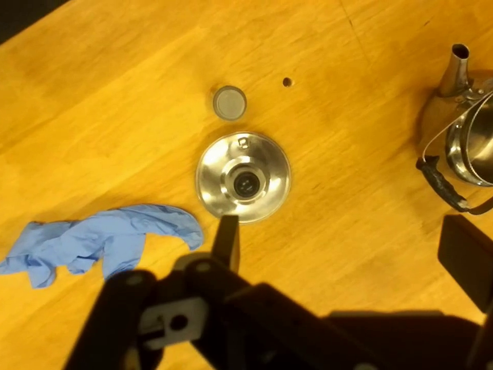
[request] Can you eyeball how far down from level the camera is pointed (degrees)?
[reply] 71 deg
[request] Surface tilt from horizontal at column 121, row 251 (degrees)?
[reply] 10 deg
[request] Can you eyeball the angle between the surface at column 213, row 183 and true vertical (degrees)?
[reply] 78 deg
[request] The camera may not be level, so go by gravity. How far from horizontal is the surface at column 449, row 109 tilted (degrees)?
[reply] 90 deg
